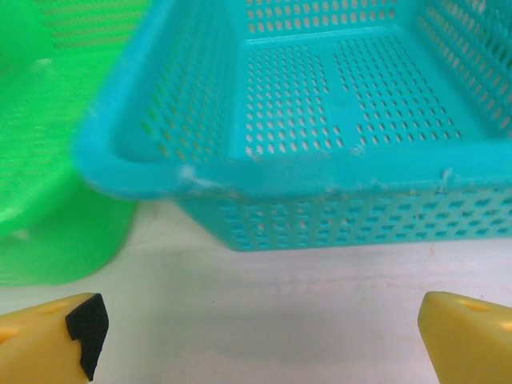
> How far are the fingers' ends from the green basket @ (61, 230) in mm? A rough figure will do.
100
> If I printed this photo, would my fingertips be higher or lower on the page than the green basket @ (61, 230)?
lower
